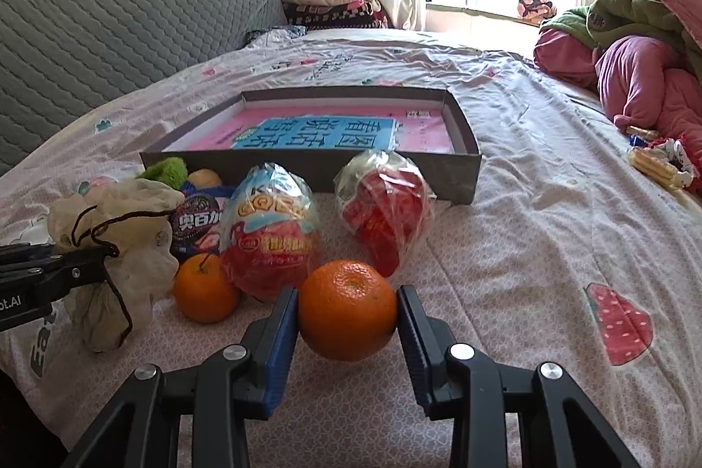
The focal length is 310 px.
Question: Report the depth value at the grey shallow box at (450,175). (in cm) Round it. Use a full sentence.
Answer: The estimated depth of the grey shallow box at (450,175) from the camera is 20 centimetres.

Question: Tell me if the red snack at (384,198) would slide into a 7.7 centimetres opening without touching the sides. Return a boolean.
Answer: true

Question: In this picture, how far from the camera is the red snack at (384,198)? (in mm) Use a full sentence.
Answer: In camera coordinates, the red snack at (384,198) has a depth of 147 millimetres.

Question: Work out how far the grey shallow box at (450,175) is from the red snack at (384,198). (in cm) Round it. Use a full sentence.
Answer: The distance of the grey shallow box at (450,175) from the red snack at (384,198) is about 8 centimetres.

